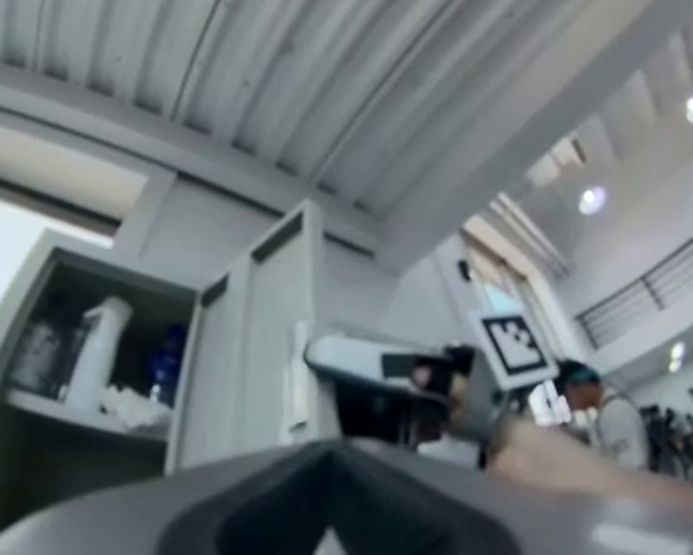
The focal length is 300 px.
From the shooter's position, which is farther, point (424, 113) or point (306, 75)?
point (424, 113)

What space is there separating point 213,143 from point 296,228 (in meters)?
1.21

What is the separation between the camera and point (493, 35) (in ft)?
3.50

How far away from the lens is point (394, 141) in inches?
56.97

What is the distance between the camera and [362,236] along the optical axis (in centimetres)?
165.4

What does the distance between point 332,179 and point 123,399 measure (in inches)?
57.17

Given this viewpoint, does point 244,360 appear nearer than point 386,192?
Yes

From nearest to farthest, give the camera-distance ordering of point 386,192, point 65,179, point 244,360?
1. point 244,360
2. point 65,179
3. point 386,192

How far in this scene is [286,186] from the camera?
1.43 meters

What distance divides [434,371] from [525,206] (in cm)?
575.2

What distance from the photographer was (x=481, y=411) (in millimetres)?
178

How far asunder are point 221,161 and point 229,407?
1.24 m

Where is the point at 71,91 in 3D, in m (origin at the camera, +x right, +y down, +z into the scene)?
(-1.165, -0.832, 0.899)

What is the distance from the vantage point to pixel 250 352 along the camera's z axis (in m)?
0.31

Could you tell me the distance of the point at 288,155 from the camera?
144.7cm

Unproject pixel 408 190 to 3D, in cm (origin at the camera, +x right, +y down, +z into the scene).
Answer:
(35.3, -49.3, 167.1)

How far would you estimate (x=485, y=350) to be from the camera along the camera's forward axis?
0.20m

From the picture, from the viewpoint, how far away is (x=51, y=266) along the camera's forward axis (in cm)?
34.0

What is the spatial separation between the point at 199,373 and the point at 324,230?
1.27 meters

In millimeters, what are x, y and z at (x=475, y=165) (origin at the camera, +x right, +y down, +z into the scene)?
(594, -516, 1316)

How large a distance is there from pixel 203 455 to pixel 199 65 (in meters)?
1.39

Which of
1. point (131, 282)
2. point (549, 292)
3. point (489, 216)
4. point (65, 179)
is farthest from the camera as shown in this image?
point (549, 292)

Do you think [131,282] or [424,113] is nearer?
[131,282]
